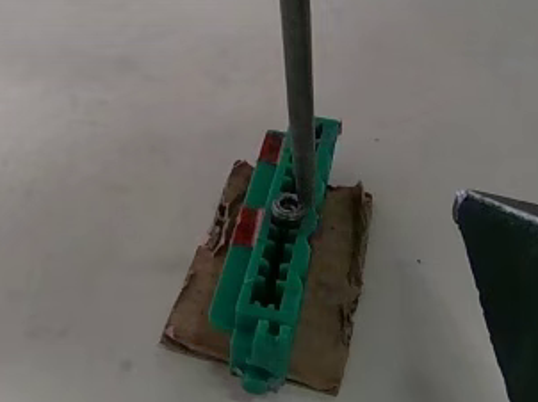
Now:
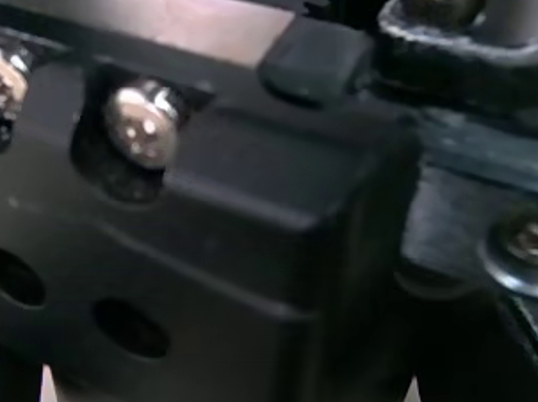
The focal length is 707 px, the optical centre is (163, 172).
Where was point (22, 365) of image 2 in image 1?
on the gripper
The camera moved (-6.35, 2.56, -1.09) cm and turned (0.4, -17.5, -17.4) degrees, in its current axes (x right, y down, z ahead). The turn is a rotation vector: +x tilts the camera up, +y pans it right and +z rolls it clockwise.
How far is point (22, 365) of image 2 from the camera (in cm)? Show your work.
In image 1: it moves with the camera, so can't triangulate
Estimated depth ≈ 7.4 cm
